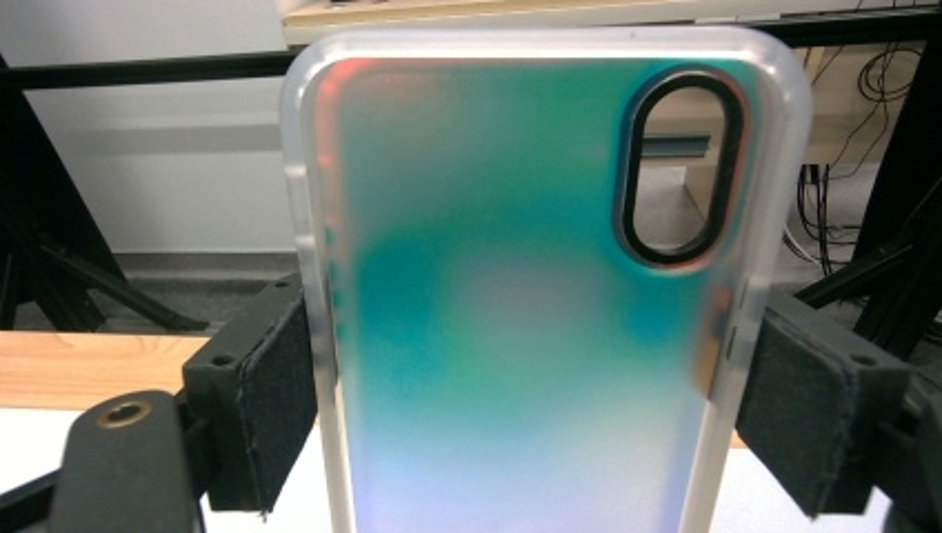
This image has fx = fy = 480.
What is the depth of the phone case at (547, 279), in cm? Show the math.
Actual size ~ 7.4 cm
Edge pixels: (305, 279), (767, 279)
Size in pixels = 767 - 305 = 462 px
Distance from the camera = focal length * actual size / size in pixels = 480 * 7.4 / 462 = 7.7 cm
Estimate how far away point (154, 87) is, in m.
1.273
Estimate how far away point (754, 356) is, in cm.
8.1
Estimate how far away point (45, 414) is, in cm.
33.5
